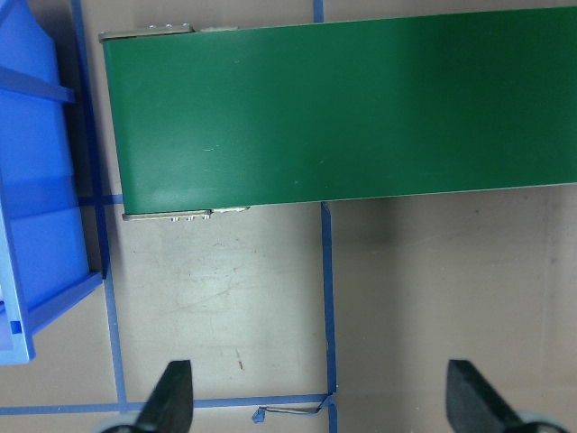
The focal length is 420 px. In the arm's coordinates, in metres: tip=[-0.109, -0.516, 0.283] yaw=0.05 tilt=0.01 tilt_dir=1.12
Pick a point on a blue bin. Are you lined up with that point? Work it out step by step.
Blue bin: at (45, 274)
Going straight down, the gripper lands at: (303, 243)
Offset right in the image ≈ -0.229 m
Offset up in the image ≈ -0.010 m
Image right, in the arm's axes = (cos(yaw), sin(yaw)) = (cos(0.05), sin(0.05)) = (0.999, 0.050)
Image up, in the arm's axes = (-sin(yaw), cos(yaw)) = (-0.050, 0.999)
Move = offset right × image right + offset up × image up = -0.229 × (0.999, 0.050) + (-0.010) × (-0.050, 0.999) = (-0.228, -0.021) m
Target = tip + move = (-0.109, -0.516) + (-0.228, -0.021) = (-0.337, -0.537) m
Length of the move = √((-0.228)² + (-0.021)²) = 0.229 m
Lined up (within 0.02 m)? 0.229 ≥ 0.02, so no
